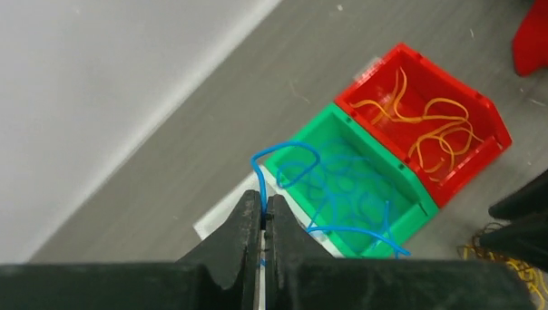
Question: What is the true 3D distance from point (244, 231) to point (208, 140)? Roughly is fine. Spell it out.
Answer: Five hundred forty-nine millimetres

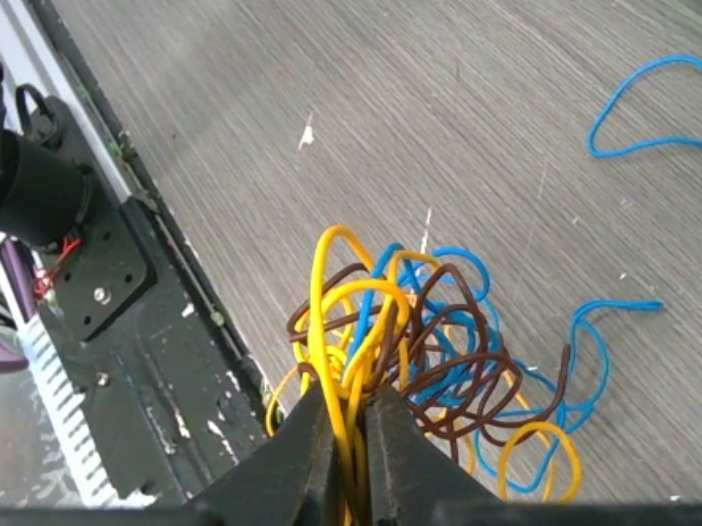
Question: What is the true 3D distance from point (579, 22) to point (40, 331)? Roughly is fine. Spell it out.
Answer: Three hundred eighty-three millimetres

